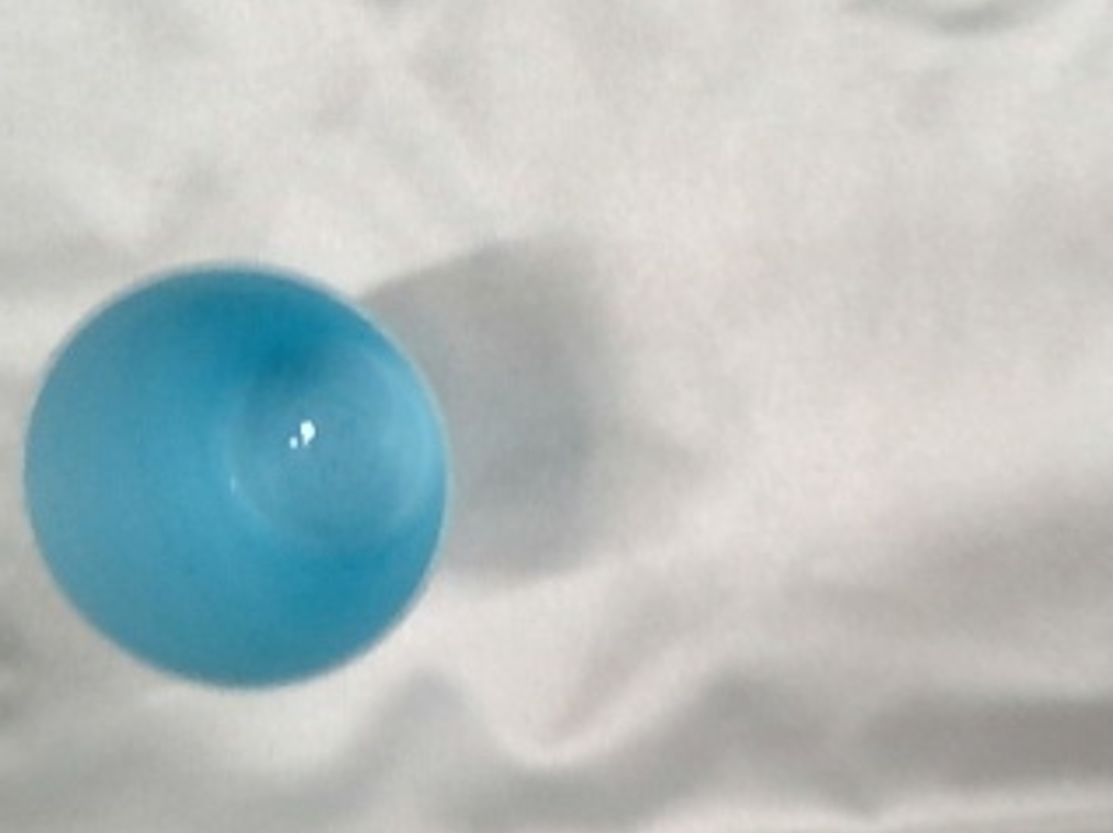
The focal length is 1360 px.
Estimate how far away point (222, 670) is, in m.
0.243
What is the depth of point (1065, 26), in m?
0.309
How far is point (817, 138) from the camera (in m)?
0.311
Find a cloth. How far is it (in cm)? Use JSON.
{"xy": [1037, 201], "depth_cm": 31.3}
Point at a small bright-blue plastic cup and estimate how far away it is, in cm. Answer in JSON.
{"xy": [236, 463], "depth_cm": 25.5}
